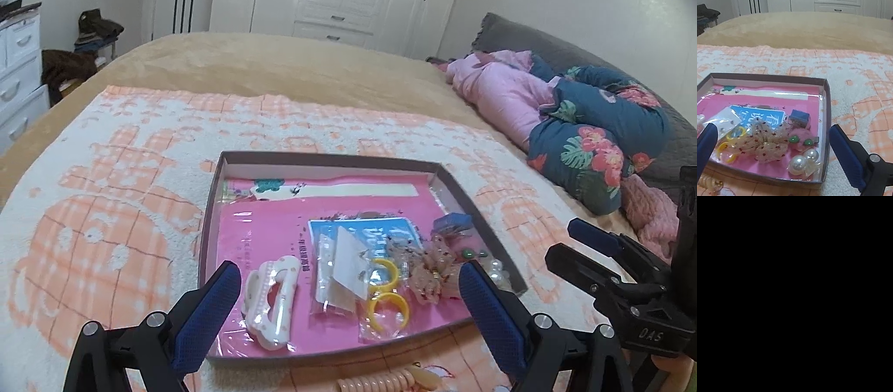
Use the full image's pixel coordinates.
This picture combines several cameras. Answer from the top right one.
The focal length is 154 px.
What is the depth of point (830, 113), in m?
0.237
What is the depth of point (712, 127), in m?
0.101
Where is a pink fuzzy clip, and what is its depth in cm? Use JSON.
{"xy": [801, 139], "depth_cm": 21.1}
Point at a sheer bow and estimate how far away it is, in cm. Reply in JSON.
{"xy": [767, 143], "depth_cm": 21.1}
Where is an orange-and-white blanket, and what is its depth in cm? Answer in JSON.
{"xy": [886, 120], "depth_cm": 23.7}
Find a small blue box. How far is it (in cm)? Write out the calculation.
Position in the image: (799, 117)
Edges: (788, 116), (808, 122)
Apparent size = √((808 − 788)² + (122 − 116)²) = 21 px
Physical size ≈ 3.3 cm
Depth = focal length × physical size / apparent size = 154 × 3.3 / 21 = 24.2 cm
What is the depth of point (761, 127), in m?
0.252
